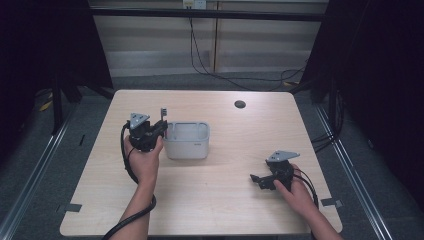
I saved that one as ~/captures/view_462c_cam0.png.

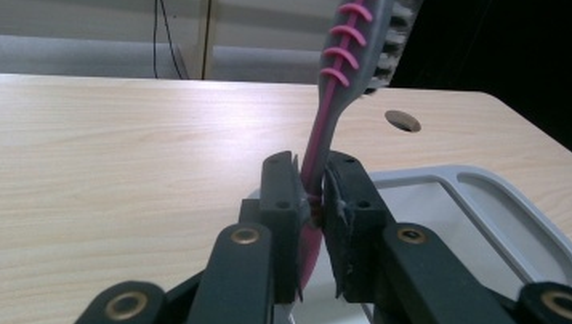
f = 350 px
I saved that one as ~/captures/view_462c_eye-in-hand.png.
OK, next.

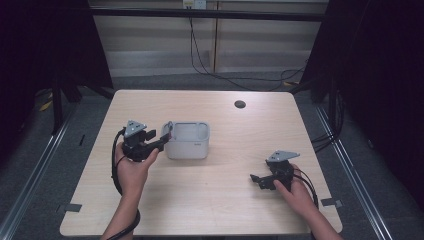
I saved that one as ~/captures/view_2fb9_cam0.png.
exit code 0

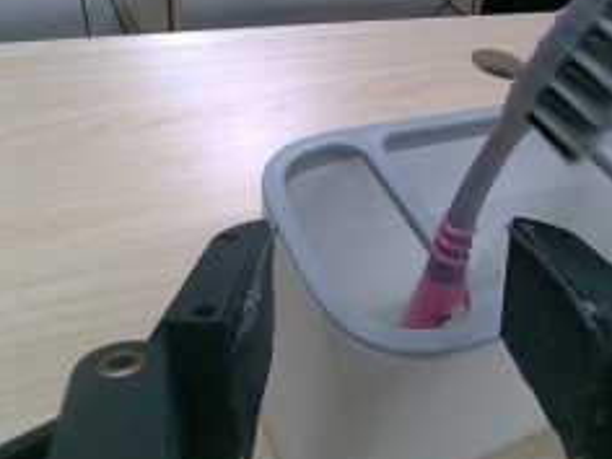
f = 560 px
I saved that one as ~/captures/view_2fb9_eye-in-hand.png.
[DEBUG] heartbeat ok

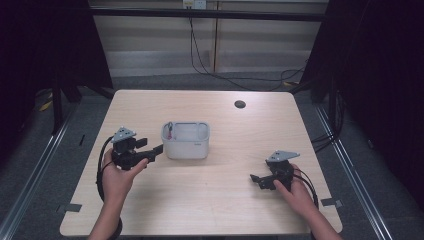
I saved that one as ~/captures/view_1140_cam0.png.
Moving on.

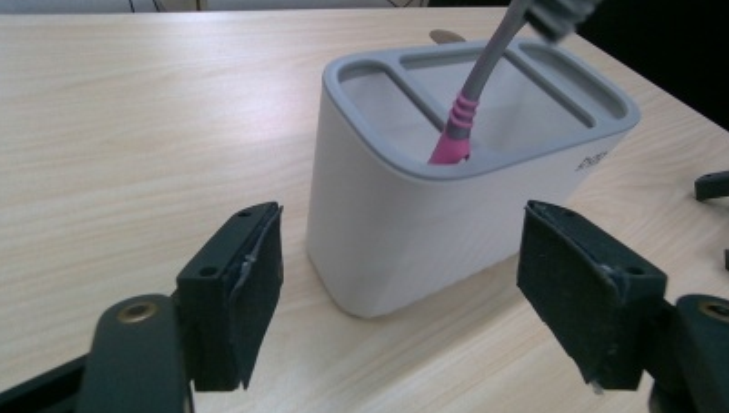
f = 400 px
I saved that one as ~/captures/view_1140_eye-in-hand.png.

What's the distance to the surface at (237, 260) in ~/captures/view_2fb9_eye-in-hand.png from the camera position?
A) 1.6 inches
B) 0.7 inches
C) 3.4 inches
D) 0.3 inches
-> C) 3.4 inches
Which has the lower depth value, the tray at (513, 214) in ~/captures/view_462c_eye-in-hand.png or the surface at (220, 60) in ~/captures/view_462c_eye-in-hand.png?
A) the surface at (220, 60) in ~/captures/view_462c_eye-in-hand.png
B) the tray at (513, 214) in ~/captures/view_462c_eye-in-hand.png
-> B) the tray at (513, 214) in ~/captures/view_462c_eye-in-hand.png
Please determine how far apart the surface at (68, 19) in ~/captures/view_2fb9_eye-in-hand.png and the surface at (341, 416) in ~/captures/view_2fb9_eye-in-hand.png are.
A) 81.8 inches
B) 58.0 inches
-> B) 58.0 inches
